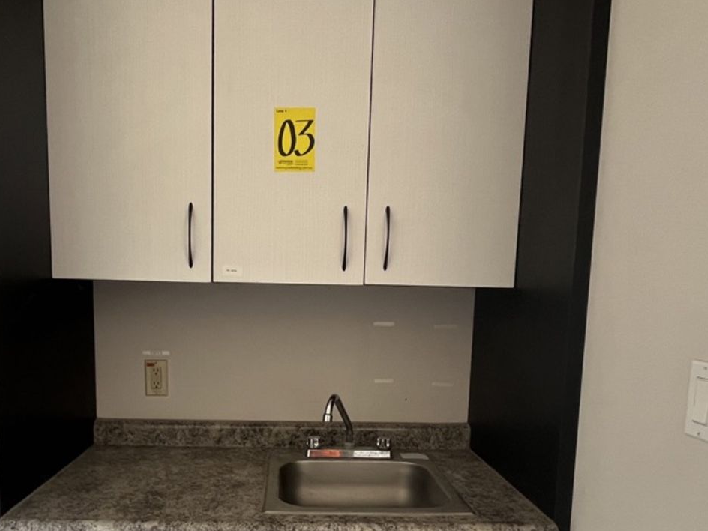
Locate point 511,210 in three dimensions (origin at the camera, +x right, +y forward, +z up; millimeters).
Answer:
(391, 1648, 123)

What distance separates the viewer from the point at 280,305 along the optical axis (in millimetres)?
1913

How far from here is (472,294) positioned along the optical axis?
1978 millimetres

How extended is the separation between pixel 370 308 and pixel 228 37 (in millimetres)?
864

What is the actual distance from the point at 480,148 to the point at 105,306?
1180mm

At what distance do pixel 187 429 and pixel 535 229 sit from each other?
1149 mm

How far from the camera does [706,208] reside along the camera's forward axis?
39.5 inches

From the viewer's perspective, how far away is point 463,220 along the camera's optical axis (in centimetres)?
164

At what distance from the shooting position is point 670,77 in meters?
1.13

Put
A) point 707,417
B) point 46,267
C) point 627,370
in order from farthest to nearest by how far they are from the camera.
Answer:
point 46,267 > point 627,370 > point 707,417

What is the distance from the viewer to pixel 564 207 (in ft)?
4.61

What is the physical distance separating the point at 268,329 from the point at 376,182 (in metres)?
0.60

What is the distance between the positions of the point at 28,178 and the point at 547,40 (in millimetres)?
1238

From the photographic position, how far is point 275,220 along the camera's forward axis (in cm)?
157

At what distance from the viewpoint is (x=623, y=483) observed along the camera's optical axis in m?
1.13

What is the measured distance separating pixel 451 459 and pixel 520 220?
73 cm

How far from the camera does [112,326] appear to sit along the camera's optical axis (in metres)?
1.84

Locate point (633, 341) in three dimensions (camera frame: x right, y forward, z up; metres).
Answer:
(0.50, 1.15, -0.15)

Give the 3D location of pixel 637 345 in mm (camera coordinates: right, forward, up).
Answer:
(500, 1136, -154)

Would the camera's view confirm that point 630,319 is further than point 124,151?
No

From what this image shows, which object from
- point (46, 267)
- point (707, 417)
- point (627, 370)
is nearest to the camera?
point (707, 417)

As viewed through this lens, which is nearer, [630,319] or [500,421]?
[630,319]

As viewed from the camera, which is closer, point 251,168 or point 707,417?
point 707,417
